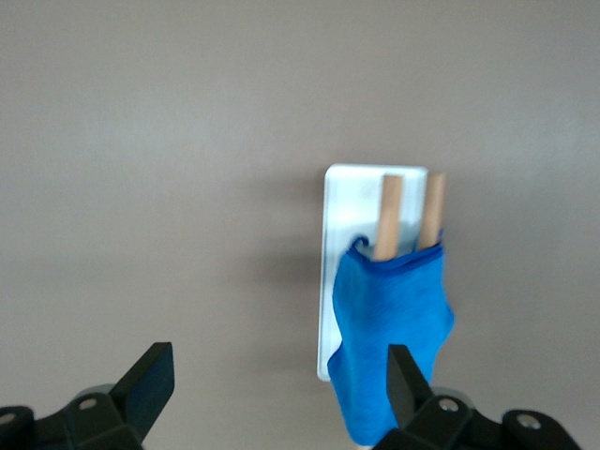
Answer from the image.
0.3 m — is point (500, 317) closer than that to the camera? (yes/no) No.
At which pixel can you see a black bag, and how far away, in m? I can't see the black bag here.
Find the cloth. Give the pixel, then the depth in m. (373, 332), 0.274 m
